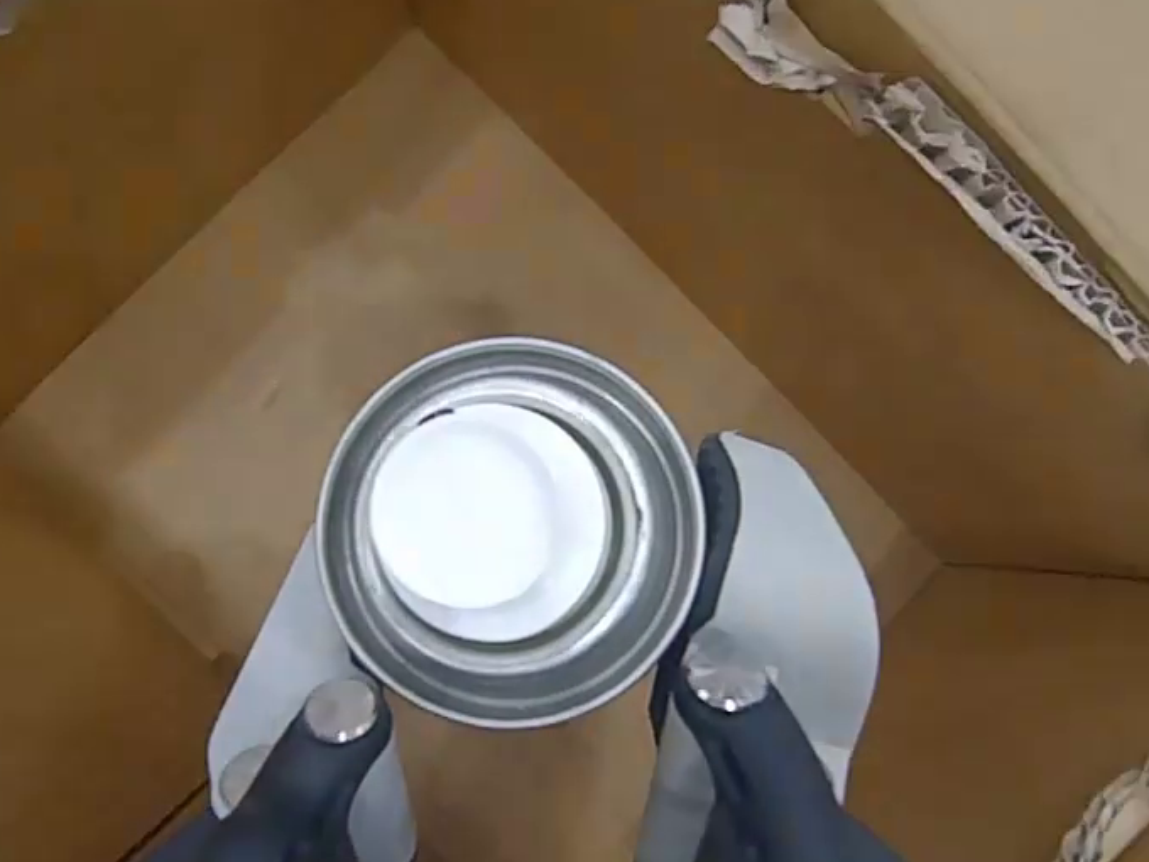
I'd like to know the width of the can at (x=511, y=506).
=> ~4.3 cm
